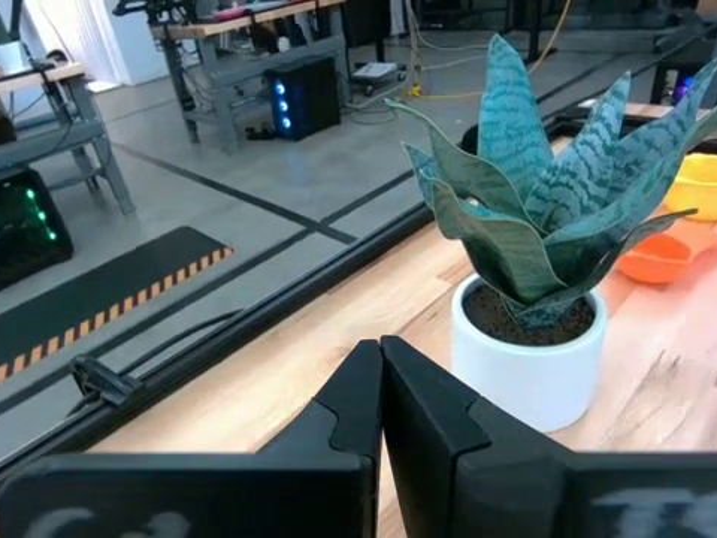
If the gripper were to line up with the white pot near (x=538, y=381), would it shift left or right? right
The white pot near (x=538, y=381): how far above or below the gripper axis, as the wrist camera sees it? down by 10.8 cm
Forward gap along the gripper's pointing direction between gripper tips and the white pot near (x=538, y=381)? 16.0 cm
